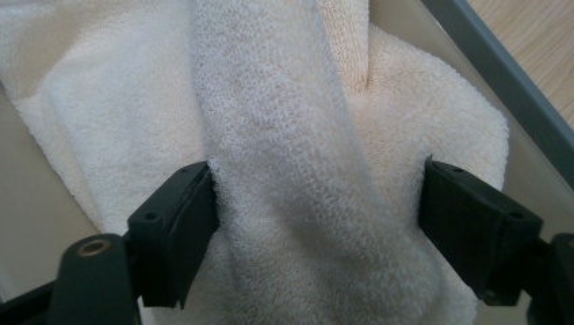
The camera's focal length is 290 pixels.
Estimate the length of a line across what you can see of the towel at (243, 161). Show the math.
Actual size ≈ 18.7 cm
Edge pixels: (50, 161), (504, 161)
Size in pixels = 504 − 50 = 454 px
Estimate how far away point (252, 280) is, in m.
0.09
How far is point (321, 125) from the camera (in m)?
0.08
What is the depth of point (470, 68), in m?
0.12
